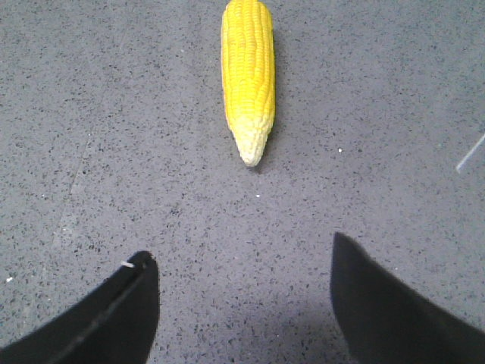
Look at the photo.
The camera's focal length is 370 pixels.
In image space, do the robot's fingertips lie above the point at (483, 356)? yes
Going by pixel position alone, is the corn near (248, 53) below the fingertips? no
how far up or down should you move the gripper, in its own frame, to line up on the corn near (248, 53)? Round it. 5 centimeters up
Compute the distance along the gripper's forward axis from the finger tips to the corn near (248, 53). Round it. ~24 centimeters
